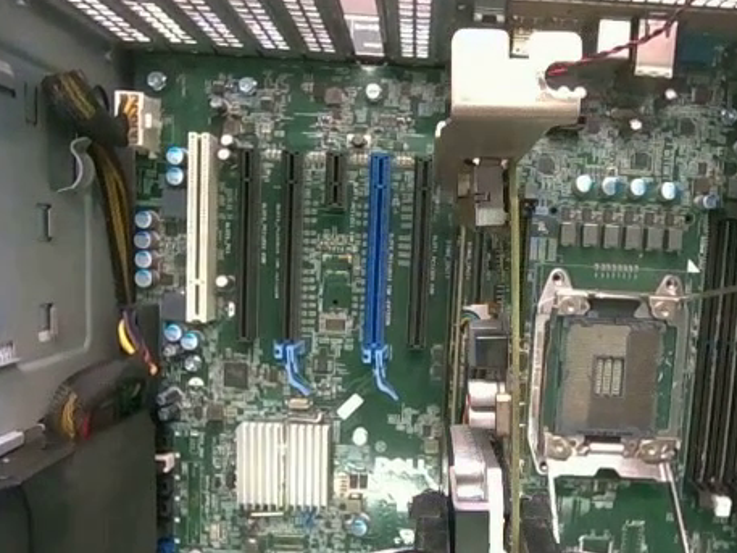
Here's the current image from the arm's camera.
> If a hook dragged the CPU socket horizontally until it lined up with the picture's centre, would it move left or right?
left
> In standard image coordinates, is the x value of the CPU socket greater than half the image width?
yes
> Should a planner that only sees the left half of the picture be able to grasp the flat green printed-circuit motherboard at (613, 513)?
no
